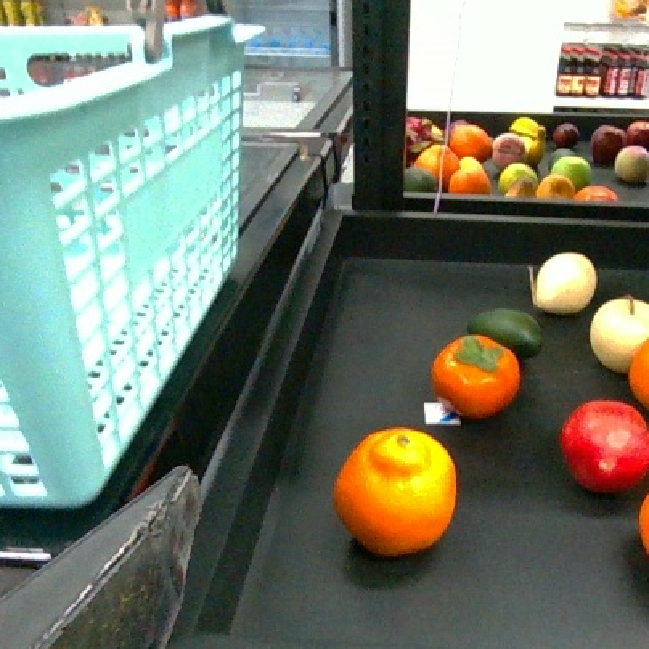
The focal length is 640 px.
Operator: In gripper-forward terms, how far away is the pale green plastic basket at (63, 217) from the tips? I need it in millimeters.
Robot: approximately 185 mm
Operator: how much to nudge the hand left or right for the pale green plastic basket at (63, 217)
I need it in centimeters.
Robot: left 14.8 cm
